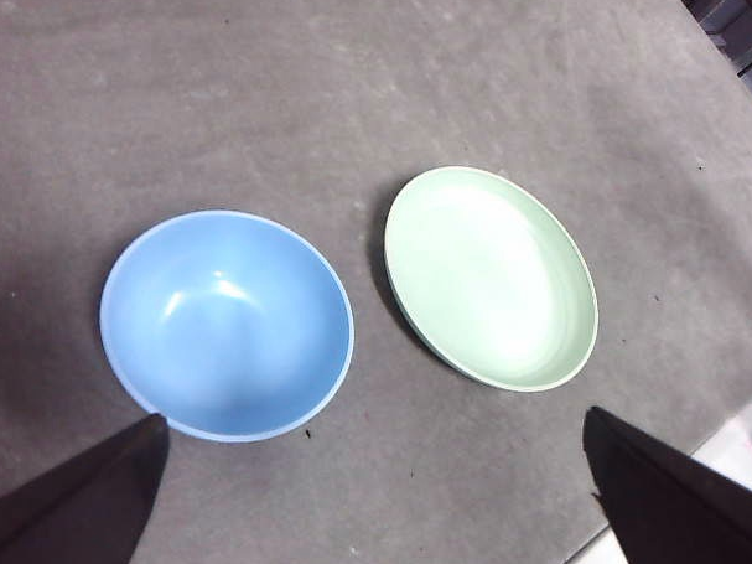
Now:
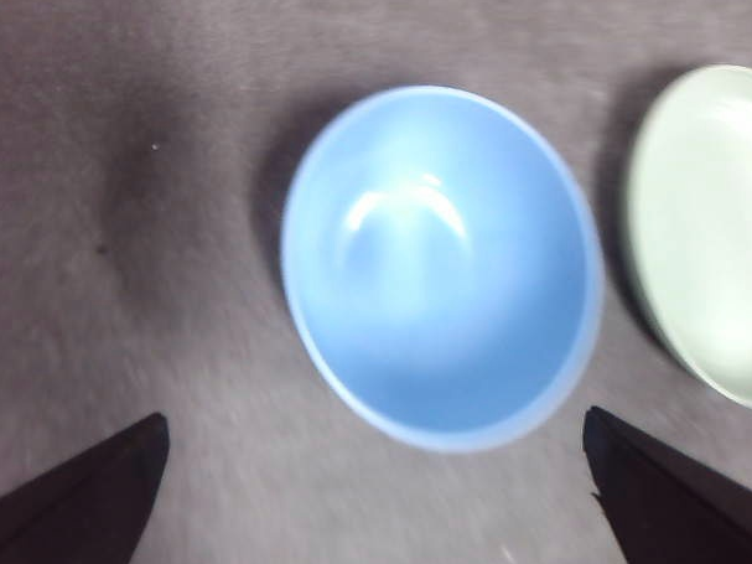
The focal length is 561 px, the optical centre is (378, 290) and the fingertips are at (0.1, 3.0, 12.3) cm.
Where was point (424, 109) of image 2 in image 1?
[205, 228]
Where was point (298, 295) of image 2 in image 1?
[125, 370]
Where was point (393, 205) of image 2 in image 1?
[197, 298]
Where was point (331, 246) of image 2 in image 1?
[151, 332]
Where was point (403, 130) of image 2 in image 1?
[193, 245]
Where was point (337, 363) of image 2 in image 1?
[172, 410]
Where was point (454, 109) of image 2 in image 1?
[229, 225]
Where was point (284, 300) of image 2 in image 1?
[116, 378]
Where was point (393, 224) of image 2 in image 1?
[199, 311]
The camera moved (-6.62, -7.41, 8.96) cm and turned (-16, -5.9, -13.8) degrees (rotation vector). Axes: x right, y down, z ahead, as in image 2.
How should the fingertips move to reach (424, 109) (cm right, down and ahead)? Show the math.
Match in image 1: (205, 228)
Lens distortion: small
Corrected for the turn = (205, 228) rotated by (16, 5.9, 13.8) degrees = (295, 29)
Shift in x = 295 - 424 = -129 px
Pixels from centre = 295 - 378 = -83 px
Depth = (focal length · move right - pixels from centre · move ahead) / shift = (561 · (-6.62) - (-83) · 8.96) / (-129) = (-3713.82 - (-743.68)) / (-129) = -2970.14 / (-129) = 23.0 cm
Right of the camera = (x - centre x) · depth / focal length = (424 - 378) · 23.0 / 561 = 1.9 cm
Down from the camera = (y - centre y) · depth / focal length = (109 - 290) · 23.0 / 561 = -7.4 cm
Offset = (right, down, depth) - fingertips = (1.9, -7.4, 23.0) - (0.1, 3.0, 12.3) = (1.8, -10.4, 10.7) cm
Would the fingertips close on that exact spot? no
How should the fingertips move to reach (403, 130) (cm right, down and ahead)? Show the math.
Match in image 1: (193, 245)
Lens distortion: small
Corrected for the turn = (193, 245) rotated by (16, 5.9, 13.8) degrees = (280, 45)
Shift in x = 280 - 403 = -123 px
Pixels from centre = 280 - 378 = -98 px
Depth = (focal length · move right - pixels from centre · move ahead) / shift = (561 · (-6.62) - (-98) · 8.96) / (-123) = (-3713.82 - (-878.08)) / (-123) = -2835.74 / (-123) = 23.1 cm
Right of the camera = (x - centre x) · depth / focal length = (403 - 378) · 23.1 / 561 = 1.0 cm
Down from the camera = (y - centre y) · depth / focal length = (130 - 290) · 23.1 / 561 = -6.6 cm
Offset = (right, down, depth) - fingertips = (1.0, -6.6, 23.1) - (0.1, 3.0, 12.3) = (0.9, -9.6, 10.8) cm
Would the fingertips close on that exact spot? no
